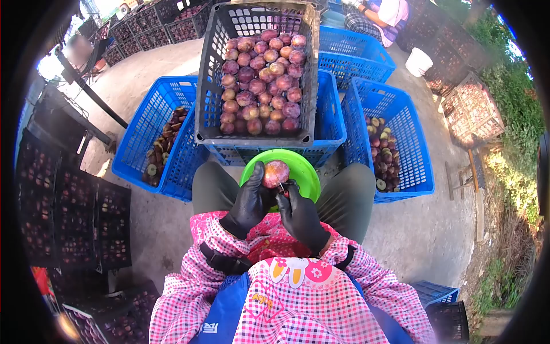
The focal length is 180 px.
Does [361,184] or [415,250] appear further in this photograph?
[415,250]

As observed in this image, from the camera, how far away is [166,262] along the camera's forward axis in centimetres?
69.4

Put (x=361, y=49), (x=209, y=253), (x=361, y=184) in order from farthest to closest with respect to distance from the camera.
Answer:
(x=361, y=49) → (x=361, y=184) → (x=209, y=253)

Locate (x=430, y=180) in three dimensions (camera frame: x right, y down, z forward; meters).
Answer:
(0.642, 0.016, 0.567)

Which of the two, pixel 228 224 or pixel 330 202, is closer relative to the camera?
pixel 228 224

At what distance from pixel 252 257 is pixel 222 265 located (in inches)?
3.51

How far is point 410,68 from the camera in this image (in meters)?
1.075

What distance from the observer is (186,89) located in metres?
0.780

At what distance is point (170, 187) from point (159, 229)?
371 millimetres

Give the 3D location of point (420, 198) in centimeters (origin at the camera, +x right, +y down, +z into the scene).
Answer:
(87.1, 14.0, 86.2)

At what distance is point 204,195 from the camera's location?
0.476 meters

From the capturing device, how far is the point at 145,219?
74.5cm

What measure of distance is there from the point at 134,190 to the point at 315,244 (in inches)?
42.36

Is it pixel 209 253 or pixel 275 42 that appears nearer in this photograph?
pixel 209 253

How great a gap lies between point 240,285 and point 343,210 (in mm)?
316

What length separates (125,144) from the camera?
1.897ft

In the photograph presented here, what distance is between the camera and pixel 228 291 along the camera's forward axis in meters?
0.232

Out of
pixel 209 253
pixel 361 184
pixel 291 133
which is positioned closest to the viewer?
pixel 209 253

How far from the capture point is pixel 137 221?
0.737 meters

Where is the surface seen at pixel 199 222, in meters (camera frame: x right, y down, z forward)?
(-0.233, 0.128, 0.440)

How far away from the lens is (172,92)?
0.757 meters

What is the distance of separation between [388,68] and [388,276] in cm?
106.1

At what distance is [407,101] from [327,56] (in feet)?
1.544
